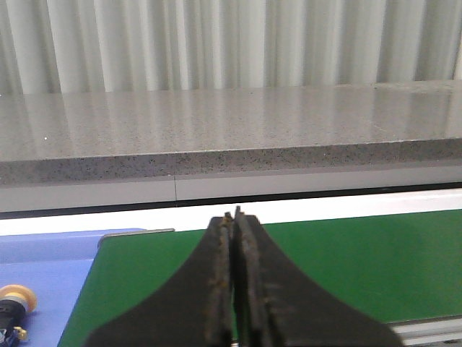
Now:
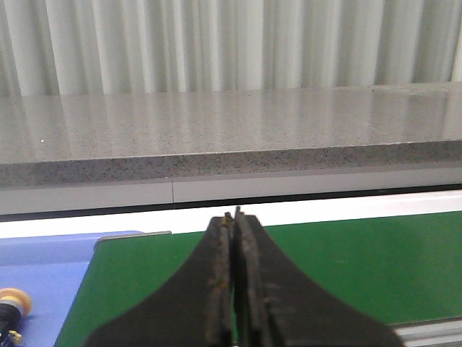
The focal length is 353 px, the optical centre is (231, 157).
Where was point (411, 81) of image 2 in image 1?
[414, 79]
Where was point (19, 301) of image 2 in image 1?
[23, 298]
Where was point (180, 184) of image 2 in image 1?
[182, 182]
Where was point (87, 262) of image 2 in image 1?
[91, 259]
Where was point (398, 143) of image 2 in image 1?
[400, 141]
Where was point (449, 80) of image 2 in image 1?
[452, 78]
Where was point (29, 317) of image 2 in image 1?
[33, 313]
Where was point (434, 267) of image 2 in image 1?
[437, 265]
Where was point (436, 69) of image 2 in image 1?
[439, 66]
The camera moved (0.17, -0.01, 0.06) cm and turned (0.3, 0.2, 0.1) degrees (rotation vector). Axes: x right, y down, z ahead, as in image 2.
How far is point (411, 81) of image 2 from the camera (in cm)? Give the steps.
In image 1: (414, 79)
Lens distortion: small
Corrected for the turn = (414, 79) rotated by (-0.3, -0.2, -0.1) degrees = (412, 81)
Disparity in x = 412 - 411 = 1 px, too small to triangulate
Depth by eye ≈ 114.7 cm
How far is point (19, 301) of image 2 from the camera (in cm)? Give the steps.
In image 1: (23, 298)
Lens distortion: small
Corrected for the turn = (23, 298) rotated by (-0.3, -0.2, -0.1) degrees = (21, 301)
Disparity in x = 21 - 19 = 2 px, too small to triangulate
Depth by eye ≈ 35.0 cm
